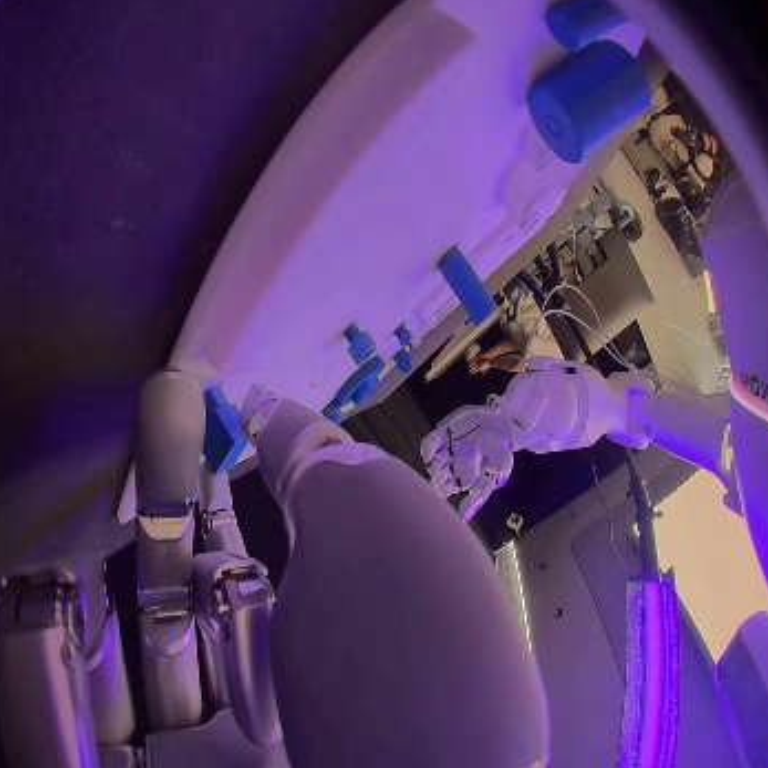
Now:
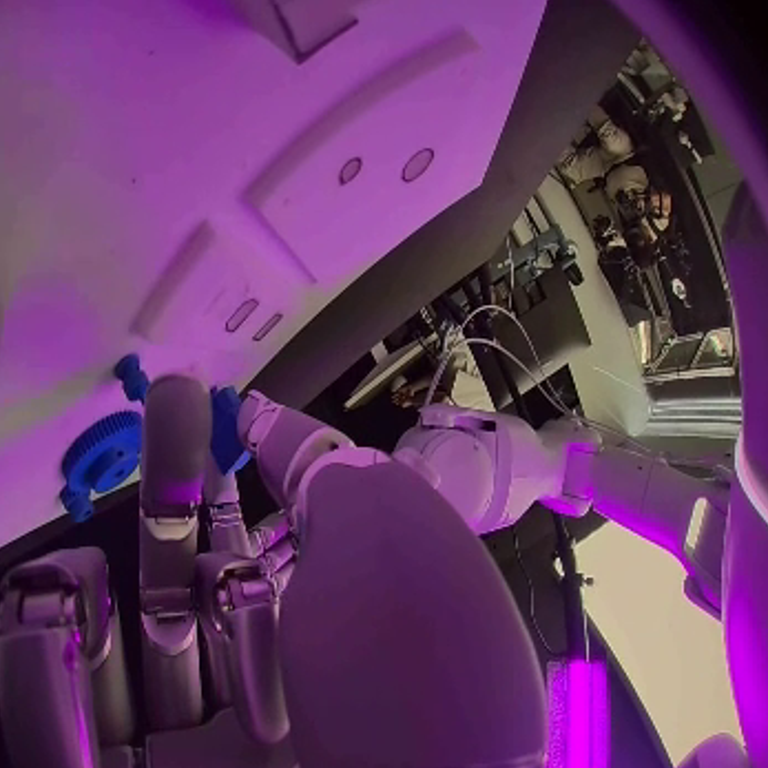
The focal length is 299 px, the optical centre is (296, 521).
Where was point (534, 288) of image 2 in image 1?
[596, 250]
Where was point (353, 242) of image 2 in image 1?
[488, 269]
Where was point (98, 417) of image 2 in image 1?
[360, 366]
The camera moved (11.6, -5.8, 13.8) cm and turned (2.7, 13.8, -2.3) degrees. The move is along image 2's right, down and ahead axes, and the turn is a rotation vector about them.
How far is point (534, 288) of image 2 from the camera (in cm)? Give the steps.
In image 1: (596, 250)
Lens distortion: too large to triangulate
Depth by eye ≈ 91.1 cm
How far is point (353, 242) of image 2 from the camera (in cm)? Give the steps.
In image 1: (488, 269)
Lens distortion: too large to triangulate
Depth by eye ≈ 15.6 cm
